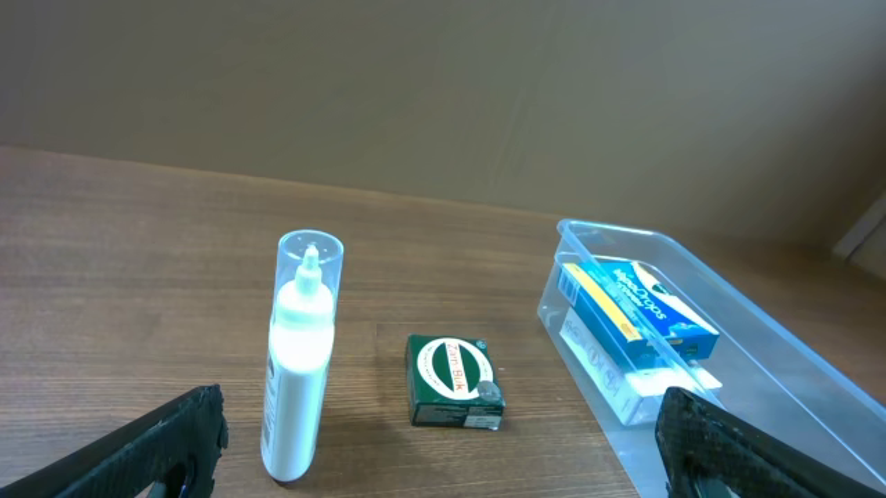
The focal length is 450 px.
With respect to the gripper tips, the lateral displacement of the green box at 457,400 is one centimetre right.
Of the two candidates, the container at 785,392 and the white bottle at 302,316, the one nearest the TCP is the white bottle.
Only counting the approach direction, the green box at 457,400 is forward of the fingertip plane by fifteen centimetres.
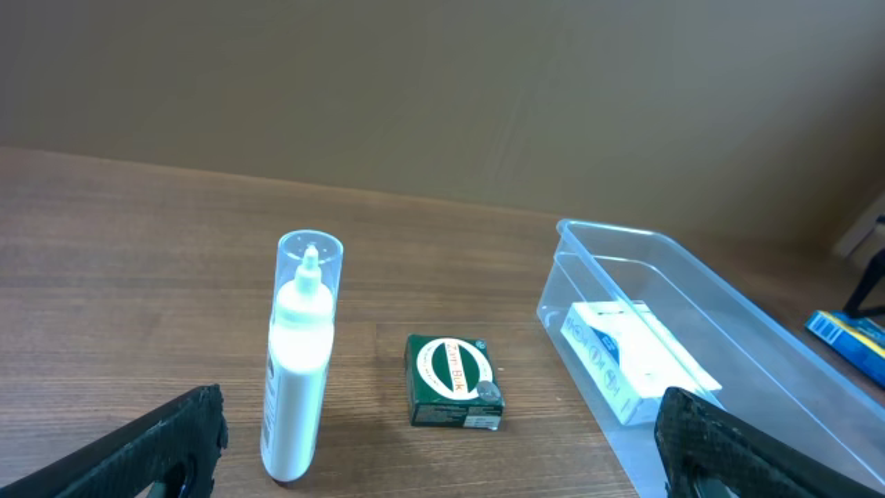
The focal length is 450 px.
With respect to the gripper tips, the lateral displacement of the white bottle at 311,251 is six centimetres left.
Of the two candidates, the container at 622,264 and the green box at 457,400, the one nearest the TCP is the green box.
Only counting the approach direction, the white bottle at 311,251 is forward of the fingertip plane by eleven centimetres.
